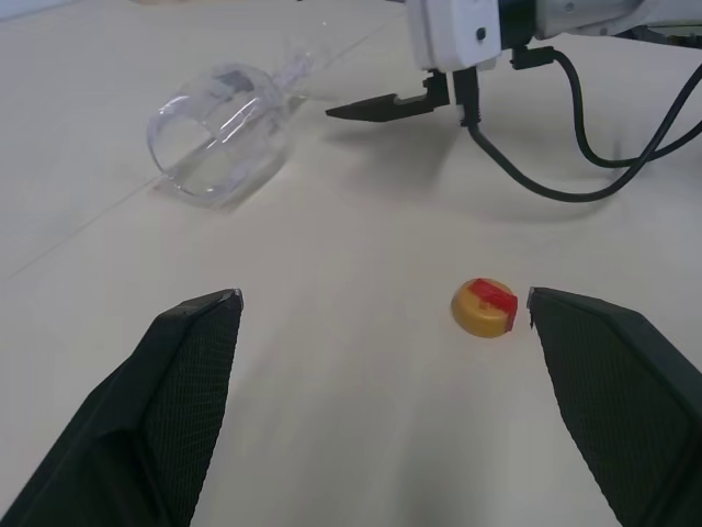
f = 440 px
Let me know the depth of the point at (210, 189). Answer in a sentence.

The point at (210, 189) lies at roughly 30 cm from the camera.

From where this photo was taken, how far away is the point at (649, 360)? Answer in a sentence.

The estimated depth of the point at (649, 360) from the camera is 6 cm.

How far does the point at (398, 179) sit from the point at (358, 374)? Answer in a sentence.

Measured in 3D, the distance from the point at (358, 374) to the point at (398, 179) is 16 cm.

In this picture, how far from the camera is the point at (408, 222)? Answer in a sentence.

From the viewpoint of this photo, the point at (408, 222) is 28 cm away.

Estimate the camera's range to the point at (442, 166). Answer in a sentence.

Looking through the camera, the point at (442, 166) is about 32 cm away.

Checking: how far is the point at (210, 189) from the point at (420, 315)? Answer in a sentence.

Measured point to point, the point at (210, 189) and the point at (420, 315) are 17 cm apart.

